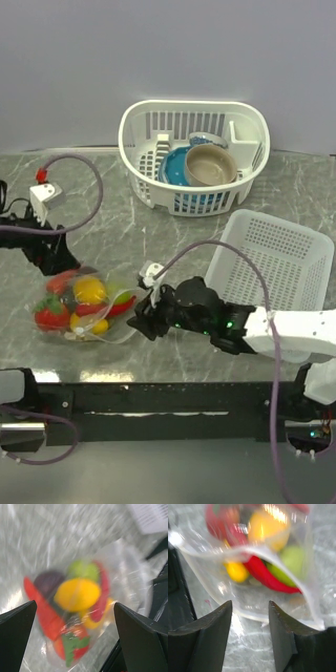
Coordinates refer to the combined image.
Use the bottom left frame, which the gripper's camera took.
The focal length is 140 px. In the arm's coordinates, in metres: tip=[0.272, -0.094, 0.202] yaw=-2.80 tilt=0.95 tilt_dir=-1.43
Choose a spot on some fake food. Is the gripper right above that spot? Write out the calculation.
Fake food: pixel (76, 593)
Spot straight below the gripper: (61, 600)
Offset right in the picture ≈ 0.028 m
Offset up in the picture ≈ 0.014 m
Picture right, in the arm's axes = (cos(yaw), sin(yaw)) = (cos(-2.80), sin(-2.80)) = (-0.942, -0.335)
Picture up, in the arm's axes = (-sin(yaw), cos(yaw)) = (0.335, -0.942)
Move = offset right * picture right + offset up * picture up = 0.028 * (-0.942, -0.335) + 0.014 * (0.335, -0.942) = (-0.022, -0.023) m
New position = tip + move = (0.272, -0.094) + (-0.022, -0.023) = (0.250, -0.117) m
Length of the move = sqrt((-0.022)^2 + (-0.023)^2) = 0.032 m
Lined up (within 0.02 m)? 0.032 >= 0.02, so no
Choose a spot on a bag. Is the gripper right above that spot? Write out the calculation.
Bag: pixel (126, 567)
Spot straight below the gripper: (61, 600)
Offset right in the picture ≈ 0.197 m
Offset up in the picture ≈ 0.092 m
Picture right, in the arm's axes = (cos(yaw), sin(yaw)) = (cos(-2.80), sin(-2.80)) = (-0.942, -0.335)
Picture up, in the arm's axes = (-sin(yaw), cos(yaw)) = (0.335, -0.942)
Move = offset right * picture right + offset up * picture up = 0.197 * (-0.942, -0.335) + 0.092 * (0.335, -0.942) = (-0.155, -0.153) m
New position = tip + move = (0.272, -0.094) + (-0.155, -0.153) = (0.117, -0.247) m
Length of the move = sqrt((-0.155)^2 + (-0.153)^2) = 0.218 m
Lined up (within 0.02 m)? 0.218 >= 0.02, so no
